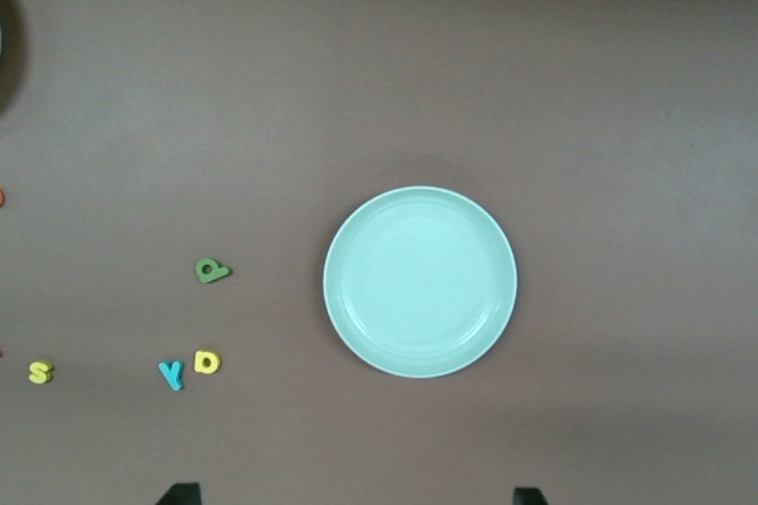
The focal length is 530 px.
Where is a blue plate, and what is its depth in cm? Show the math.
Position in the image: (418, 270)
Opposite edges: (351, 350), (486, 214)
Apparent size = √((486 - 351)² + (350 - 214)²) = 192 px
Actual size ≈ 19.6 cm
Depth = focal length × actual size / apparent size = 530 × 19.6 / 192 = 54.1 cm
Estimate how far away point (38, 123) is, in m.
0.54
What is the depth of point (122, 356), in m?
0.58
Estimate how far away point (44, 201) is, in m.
0.56
